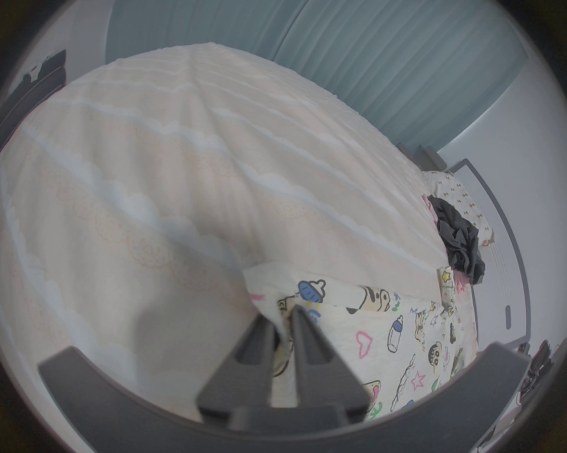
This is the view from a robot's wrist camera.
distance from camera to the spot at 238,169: 4.3 inches
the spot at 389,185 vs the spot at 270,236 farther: the spot at 389,185
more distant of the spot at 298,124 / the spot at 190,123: the spot at 298,124
